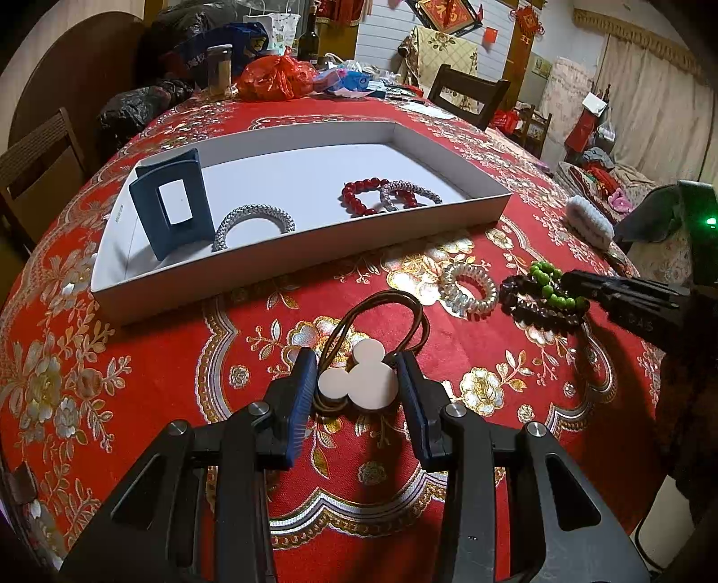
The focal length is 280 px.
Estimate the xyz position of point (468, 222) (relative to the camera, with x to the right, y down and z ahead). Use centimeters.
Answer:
(10.0, -6.3, 22.2)

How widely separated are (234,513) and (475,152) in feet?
1.75

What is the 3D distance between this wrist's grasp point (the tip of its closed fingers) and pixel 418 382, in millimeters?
42

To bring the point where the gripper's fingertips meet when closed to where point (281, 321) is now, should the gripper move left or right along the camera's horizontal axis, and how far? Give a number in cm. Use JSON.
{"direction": "left", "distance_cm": 4.0}

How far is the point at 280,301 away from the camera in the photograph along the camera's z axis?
0.507ft

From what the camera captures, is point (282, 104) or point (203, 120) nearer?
point (203, 120)

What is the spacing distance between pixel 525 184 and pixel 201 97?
0.88 meters

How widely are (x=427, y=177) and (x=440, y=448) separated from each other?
287 mm

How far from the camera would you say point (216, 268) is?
13.4 centimetres

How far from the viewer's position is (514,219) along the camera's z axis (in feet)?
0.86

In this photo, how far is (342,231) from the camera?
0.521ft

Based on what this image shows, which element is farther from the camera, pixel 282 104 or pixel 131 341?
pixel 282 104

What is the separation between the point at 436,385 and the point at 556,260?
227mm

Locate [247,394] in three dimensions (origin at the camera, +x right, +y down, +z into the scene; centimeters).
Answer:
(-5.0, 4.7, 11.7)

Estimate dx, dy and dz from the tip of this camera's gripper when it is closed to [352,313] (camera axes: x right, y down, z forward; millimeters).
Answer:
(-1, -24, 24)

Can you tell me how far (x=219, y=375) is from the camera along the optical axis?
121mm

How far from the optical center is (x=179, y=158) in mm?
135

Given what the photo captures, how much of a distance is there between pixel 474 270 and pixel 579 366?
109 millimetres

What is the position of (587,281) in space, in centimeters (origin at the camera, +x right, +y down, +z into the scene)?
(18.6, -1.0, 16.2)

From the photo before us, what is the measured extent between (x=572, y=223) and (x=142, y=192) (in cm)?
45.1

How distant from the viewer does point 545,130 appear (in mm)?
2272

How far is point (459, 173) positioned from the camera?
27.5cm

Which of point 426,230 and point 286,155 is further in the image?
point 286,155

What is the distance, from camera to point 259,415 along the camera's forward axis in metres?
0.07

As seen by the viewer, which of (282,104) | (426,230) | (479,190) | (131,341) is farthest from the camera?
(282,104)

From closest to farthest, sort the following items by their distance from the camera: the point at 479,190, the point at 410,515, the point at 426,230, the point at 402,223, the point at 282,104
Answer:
the point at 410,515, the point at 402,223, the point at 426,230, the point at 479,190, the point at 282,104

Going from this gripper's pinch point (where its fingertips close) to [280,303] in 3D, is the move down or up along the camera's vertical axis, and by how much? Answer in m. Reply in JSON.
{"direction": "up", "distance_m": 0.029}
